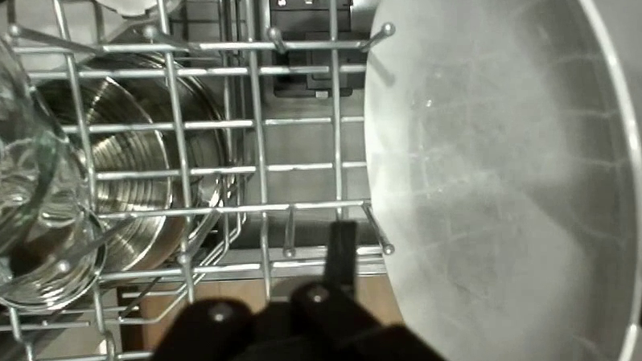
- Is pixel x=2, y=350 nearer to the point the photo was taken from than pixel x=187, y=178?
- No.
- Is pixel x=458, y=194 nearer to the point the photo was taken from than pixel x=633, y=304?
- No.
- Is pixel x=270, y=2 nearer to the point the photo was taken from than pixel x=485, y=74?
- No.
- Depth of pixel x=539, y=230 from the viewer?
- 0.19 metres.
